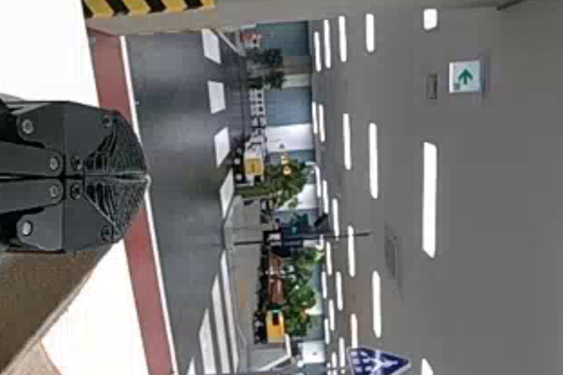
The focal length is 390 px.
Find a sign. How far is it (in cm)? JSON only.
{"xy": [378, 366], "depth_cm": 320.8}
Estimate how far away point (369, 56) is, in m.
6.514
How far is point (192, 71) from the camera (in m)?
5.338
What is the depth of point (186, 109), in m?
4.840
